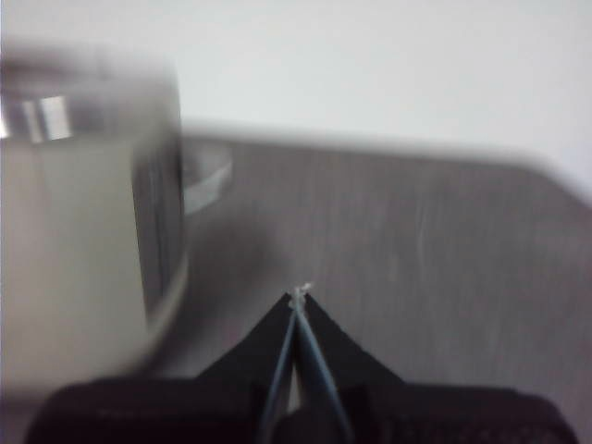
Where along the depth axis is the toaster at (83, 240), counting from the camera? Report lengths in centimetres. 19.1
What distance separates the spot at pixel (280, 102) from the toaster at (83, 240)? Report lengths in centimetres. 61.1
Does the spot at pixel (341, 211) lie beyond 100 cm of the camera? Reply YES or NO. NO
